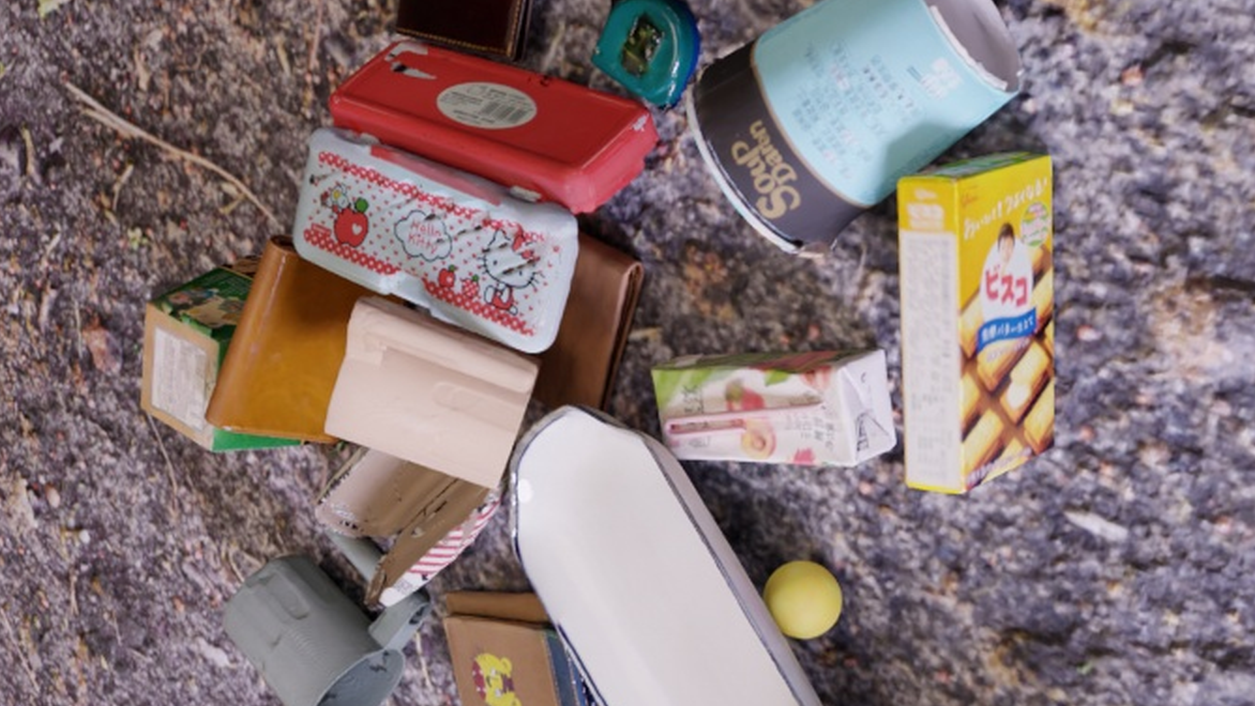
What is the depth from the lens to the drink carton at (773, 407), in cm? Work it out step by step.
Opposite edges: (658, 416), (891, 405)
Real size across the view ≈ 12.0 cm
Size in the image = √((891 − 658)² + (416 − 405)²) = 233 px
Focal length ≈ 1720 px
Depth = focal length × real size / size in the image = 1720 × 12.0 / 233 = 88.6 cm
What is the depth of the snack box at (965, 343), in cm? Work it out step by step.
Opposite edges: (974, 158), (982, 482)
Real size across the view ≈ 14.5 cm
Size in the image = √((982 − 974)² + (482 − 158)²) = 324 px
Depth = focal length × real size / size in the image = 1720 × 14.5 / 324 = 77.0 cm
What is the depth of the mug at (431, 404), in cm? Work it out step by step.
Opposite edges: (340, 365), (522, 426)
Real size across the view ≈ 10.7 cm
Size in the image = √((522 − 340)² + (426 − 365)²) = 192 px
Depth = focal length × real size / size in the image = 1720 × 10.7 / 192 = 95.9 cm
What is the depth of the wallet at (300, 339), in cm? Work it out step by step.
Opposite edges: (285, 237), (234, 432)
Real size across the view ≈ 12.5 cm
Size in the image = √((285 − 234)² + (432 − 237)²) = 202 px
Depth = focal length × real size / size in the image = 1720 × 12.5 / 202 = 106.4 cm
